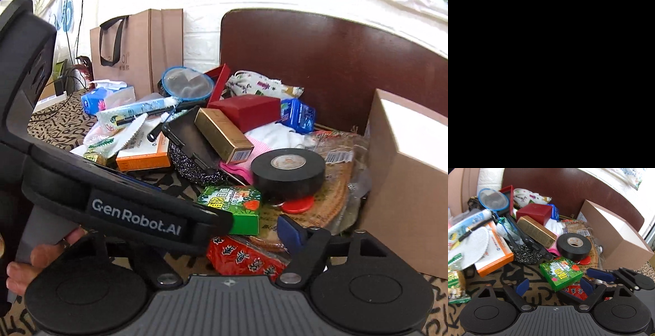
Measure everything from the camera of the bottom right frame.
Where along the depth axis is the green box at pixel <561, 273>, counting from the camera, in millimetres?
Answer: 164 millimetres.
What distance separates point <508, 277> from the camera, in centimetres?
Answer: 16.2 centimetres.
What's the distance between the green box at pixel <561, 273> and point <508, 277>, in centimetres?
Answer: 9.7 centimetres.
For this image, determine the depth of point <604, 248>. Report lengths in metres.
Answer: 0.227 metres.
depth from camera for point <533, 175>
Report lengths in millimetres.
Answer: 270 millimetres.
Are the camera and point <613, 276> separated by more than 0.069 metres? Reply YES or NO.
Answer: YES.
